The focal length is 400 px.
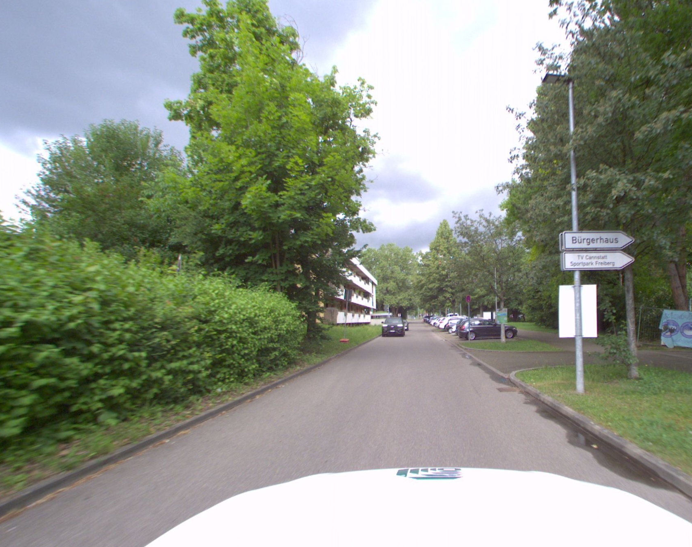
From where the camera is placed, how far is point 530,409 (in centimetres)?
624

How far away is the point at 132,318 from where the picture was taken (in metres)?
6.11

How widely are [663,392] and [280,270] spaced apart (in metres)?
11.9

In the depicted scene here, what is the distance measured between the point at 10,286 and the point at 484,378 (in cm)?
900

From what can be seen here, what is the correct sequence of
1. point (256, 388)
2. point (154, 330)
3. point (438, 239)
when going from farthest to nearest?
1. point (438, 239)
2. point (256, 388)
3. point (154, 330)

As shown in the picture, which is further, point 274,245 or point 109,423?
point 274,245

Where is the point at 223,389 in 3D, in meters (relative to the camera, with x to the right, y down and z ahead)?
(-2.25, 2.21, 7.96)

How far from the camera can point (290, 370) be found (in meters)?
11.6

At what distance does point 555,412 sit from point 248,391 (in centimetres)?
597

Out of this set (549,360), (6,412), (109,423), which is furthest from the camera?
(549,360)

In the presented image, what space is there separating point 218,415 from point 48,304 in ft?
9.42

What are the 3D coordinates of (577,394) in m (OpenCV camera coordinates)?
(4.18, 2.15, 6.33)

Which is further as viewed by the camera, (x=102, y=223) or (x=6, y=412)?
(x=102, y=223)

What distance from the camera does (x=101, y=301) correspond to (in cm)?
577

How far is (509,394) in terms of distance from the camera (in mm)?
7532

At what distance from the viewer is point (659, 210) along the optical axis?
698 centimetres

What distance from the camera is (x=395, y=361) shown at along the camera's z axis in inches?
576

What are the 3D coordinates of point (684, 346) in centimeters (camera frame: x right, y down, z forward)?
(1578, 325, 1561)

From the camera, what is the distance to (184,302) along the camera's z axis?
767 cm

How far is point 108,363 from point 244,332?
3.54 m

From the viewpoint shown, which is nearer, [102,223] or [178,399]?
[178,399]

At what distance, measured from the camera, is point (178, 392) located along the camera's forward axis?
22.2 ft

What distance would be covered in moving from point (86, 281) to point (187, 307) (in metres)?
1.94
